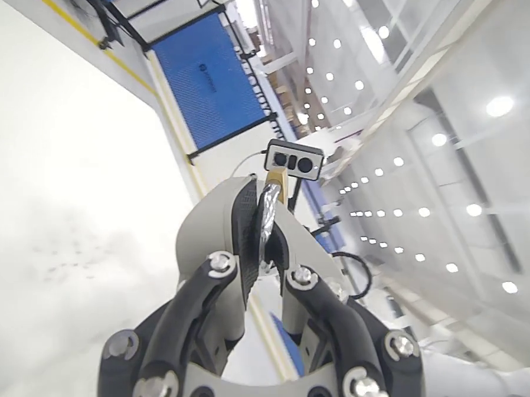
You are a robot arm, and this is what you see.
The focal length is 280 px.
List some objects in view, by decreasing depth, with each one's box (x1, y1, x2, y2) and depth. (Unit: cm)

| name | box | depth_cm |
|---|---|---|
| ceiling light | [486, 96, 514, 117] | 381.4 |
| blue mesh panel | [153, 14, 264, 149] | 319.8 |

